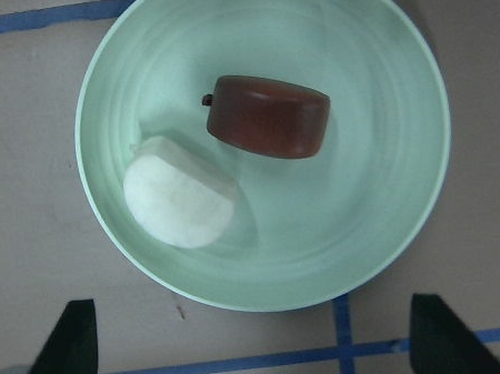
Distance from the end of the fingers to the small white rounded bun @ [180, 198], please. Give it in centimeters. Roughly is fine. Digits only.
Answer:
11
